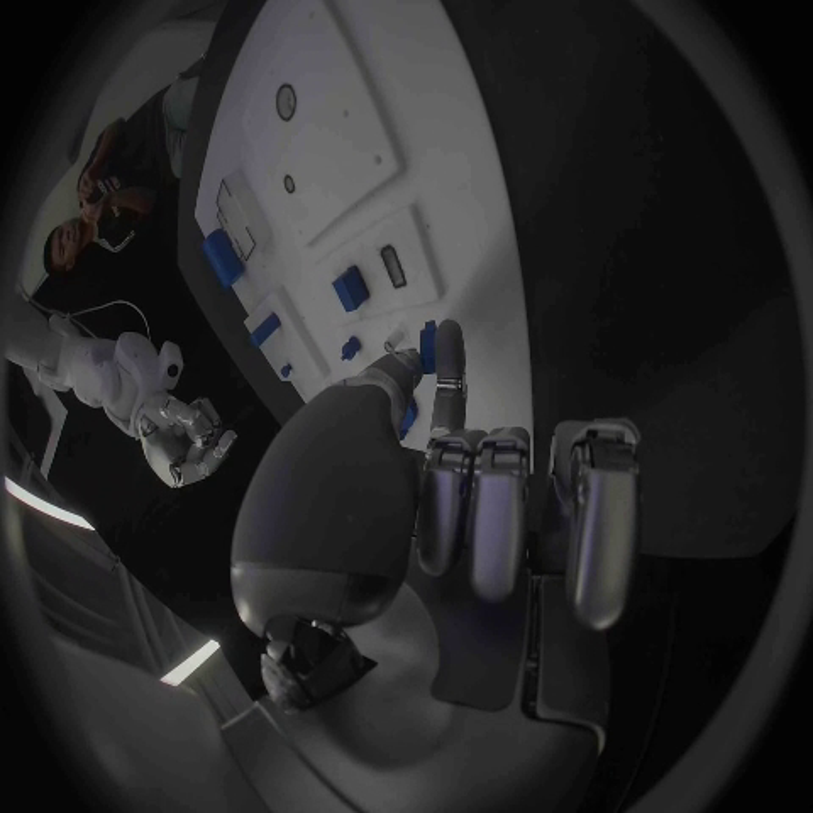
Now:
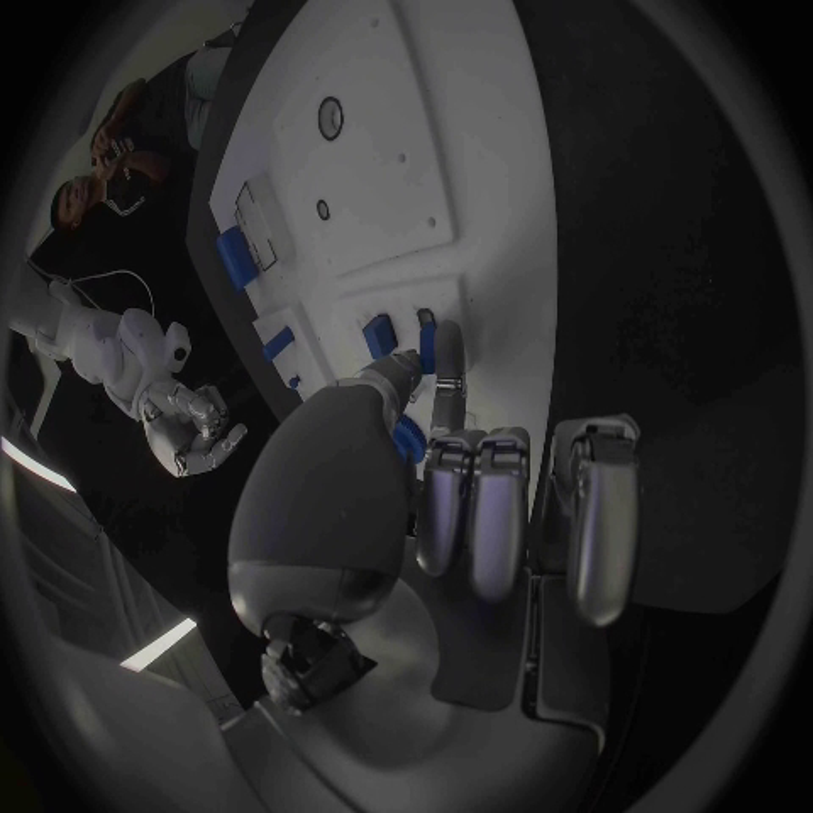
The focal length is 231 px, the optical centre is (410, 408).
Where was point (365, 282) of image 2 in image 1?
[332, 241]
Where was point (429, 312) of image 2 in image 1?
[392, 250]
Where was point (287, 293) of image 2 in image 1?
[269, 280]
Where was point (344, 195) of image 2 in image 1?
[304, 163]
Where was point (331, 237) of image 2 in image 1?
[298, 208]
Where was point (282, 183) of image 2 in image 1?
[254, 174]
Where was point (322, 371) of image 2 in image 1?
[309, 352]
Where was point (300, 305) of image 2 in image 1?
[282, 288]
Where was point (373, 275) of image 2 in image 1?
[338, 231]
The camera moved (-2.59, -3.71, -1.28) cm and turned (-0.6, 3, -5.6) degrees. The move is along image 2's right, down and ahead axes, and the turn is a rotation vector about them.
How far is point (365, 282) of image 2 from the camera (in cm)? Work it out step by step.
Same point in image 1: (332, 241)
Lens distortion: too large to triangulate
Estimated depth ≈ 17.8 cm
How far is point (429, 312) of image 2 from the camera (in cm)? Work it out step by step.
Same point in image 1: (392, 250)
Lens distortion: too large to triangulate
Estimated depth ≈ 16.2 cm
